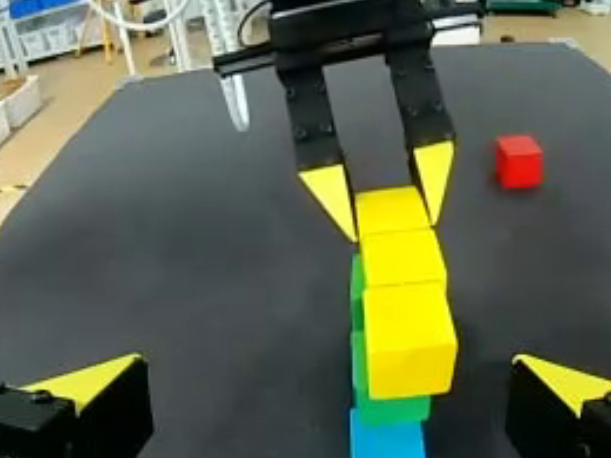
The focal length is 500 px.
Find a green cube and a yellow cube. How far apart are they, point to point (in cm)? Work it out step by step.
Green cube: at (374, 412), depth: about 18.6 cm
Yellow cube: at (407, 318), depth: about 16.6 cm
Gap across the image: about 4.7 cm
Depth gap = 18.6 - 16.6 = 2.0 cm
Straight-line distance = sqrt(gap across the image^2 + depth gap^2) = sqrt(4.7^2 + 2.0^2) = 5.1 cm
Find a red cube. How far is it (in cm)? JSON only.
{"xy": [515, 158], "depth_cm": 36.8}
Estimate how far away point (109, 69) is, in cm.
337.4
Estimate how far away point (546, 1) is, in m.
3.669
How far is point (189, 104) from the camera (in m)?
0.584
